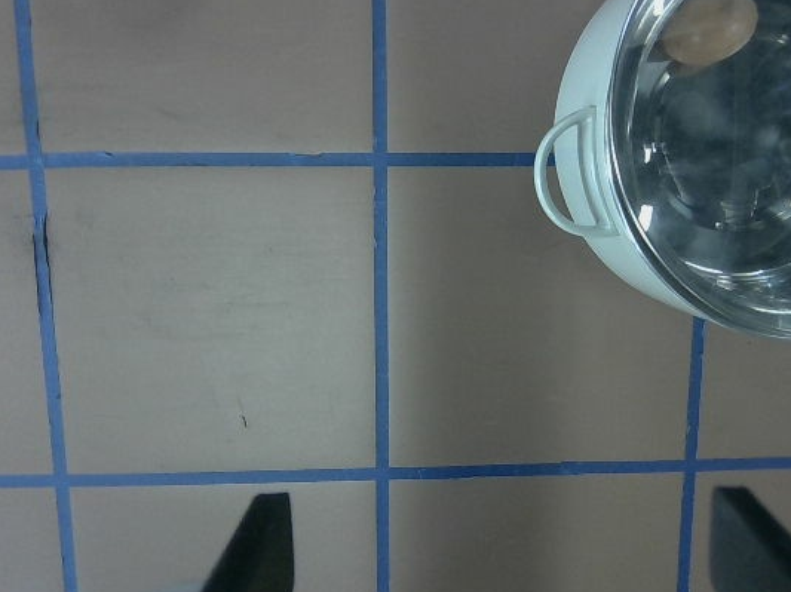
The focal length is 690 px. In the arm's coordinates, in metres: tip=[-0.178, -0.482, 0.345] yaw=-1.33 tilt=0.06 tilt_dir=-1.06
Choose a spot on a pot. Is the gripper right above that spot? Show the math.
Pot: at (729, 141)
Going straight down, the gripper lands at: (436, 291)
Error right in the image ≈ 0.197 m
Error up in the image ≈ 0.101 m
Image right, in the arm's axes = (cos(yaw), sin(yaw)) = (cos(-1.33), sin(-1.33)) = (0.238, -0.971)
Image up, in the arm's axes = (-sin(yaw), cos(yaw)) = (0.971, 0.238)
Move = error right × image right + error up × image up = 0.197 × (0.238, -0.971) + 0.101 × (0.971, 0.238) = (0.145, -0.167) m
Target = tip + move = (-0.178, -0.482) + (0.145, -0.167) = (-0.033, -0.649) m
Length of the move = √(0.145² + (-0.167)²) = 0.221 m
Lined up (within 0.02 m)? 0.221 ≥ 0.02, so no
